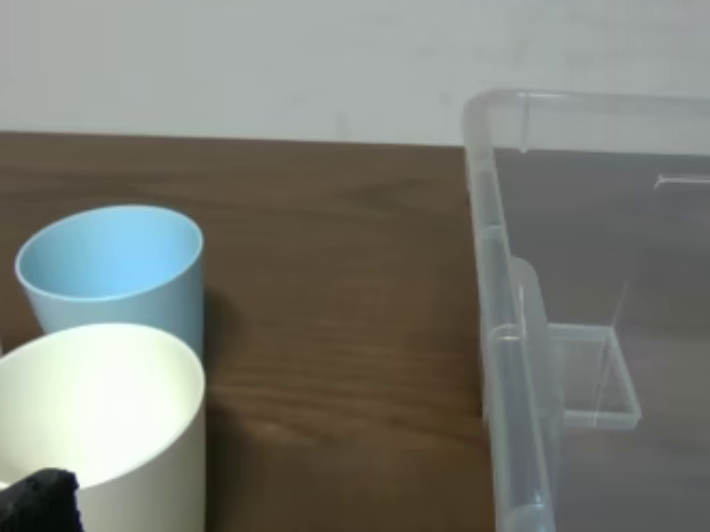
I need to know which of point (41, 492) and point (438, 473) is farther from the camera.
Point (438, 473)
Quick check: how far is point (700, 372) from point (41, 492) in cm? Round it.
35 centimeters
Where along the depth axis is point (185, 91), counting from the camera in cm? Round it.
59 centimeters
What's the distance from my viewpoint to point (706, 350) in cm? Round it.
37 centimeters
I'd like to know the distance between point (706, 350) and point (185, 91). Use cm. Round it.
44 centimeters
